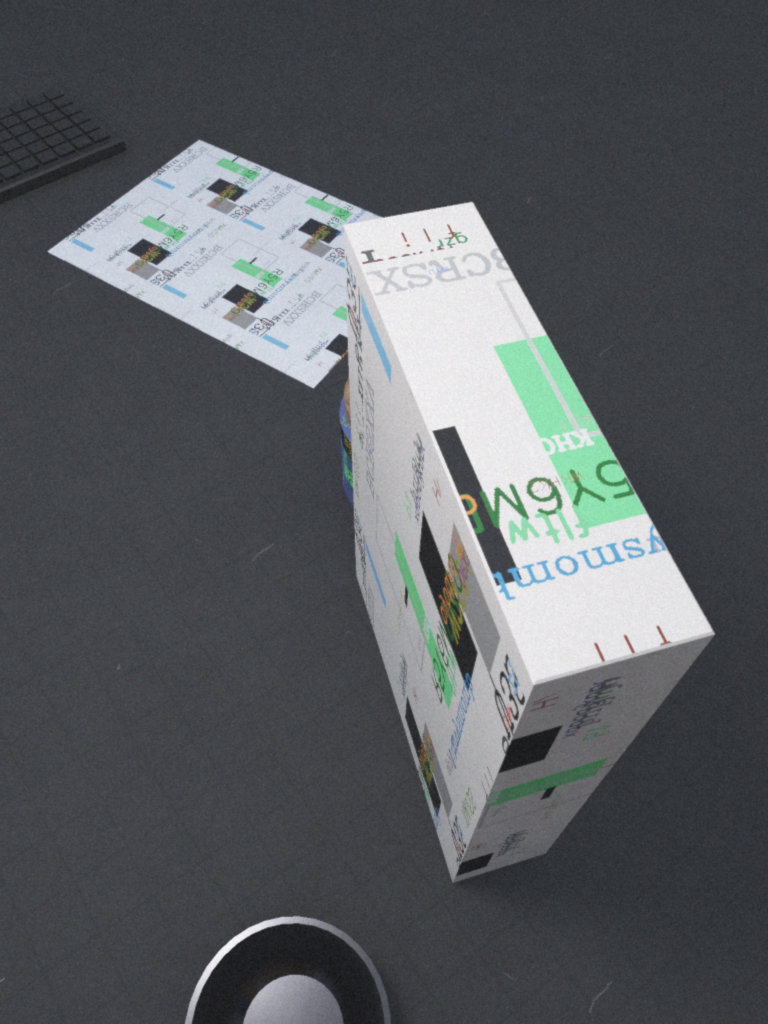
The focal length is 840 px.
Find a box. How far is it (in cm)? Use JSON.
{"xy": [496, 543], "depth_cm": 25.2}
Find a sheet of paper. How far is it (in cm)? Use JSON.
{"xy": [231, 257], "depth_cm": 75.4}
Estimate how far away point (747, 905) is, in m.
0.459
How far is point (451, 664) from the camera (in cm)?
32.9
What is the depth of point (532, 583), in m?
0.244
